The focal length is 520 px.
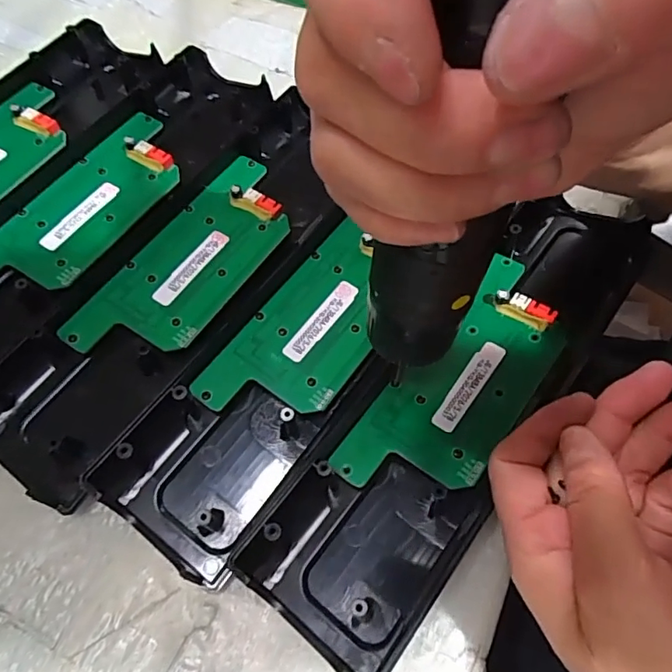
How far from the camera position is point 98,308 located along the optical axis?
247mm

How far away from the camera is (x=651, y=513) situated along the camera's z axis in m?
0.187

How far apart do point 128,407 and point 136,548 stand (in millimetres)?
60

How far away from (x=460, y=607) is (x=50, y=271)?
0.240 meters

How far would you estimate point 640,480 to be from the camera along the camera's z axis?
18.8cm

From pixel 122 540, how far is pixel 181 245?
0.141 m

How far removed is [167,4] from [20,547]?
1.173 ft

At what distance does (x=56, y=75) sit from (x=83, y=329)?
0.188 m

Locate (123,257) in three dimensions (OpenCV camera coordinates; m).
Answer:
(-0.108, -0.040, 0.263)

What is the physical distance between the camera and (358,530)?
8.33 inches

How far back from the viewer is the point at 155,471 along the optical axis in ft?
0.717

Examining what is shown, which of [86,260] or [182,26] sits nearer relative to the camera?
[86,260]

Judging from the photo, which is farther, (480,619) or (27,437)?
(27,437)

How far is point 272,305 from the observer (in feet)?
0.821

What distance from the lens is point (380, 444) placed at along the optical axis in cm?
22.3

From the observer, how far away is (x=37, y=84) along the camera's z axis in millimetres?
316

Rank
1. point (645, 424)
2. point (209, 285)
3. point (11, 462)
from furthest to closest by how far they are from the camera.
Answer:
point (209, 285) > point (11, 462) > point (645, 424)

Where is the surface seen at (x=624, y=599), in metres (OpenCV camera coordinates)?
(0.078, 0.071, 0.141)

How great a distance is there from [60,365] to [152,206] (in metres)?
0.096

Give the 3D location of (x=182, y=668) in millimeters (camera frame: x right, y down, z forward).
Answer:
(-57, 123, 193)

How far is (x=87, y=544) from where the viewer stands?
0.210 meters

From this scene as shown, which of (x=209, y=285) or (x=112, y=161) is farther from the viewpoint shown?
(x=112, y=161)

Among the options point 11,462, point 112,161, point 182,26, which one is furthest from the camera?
point 182,26
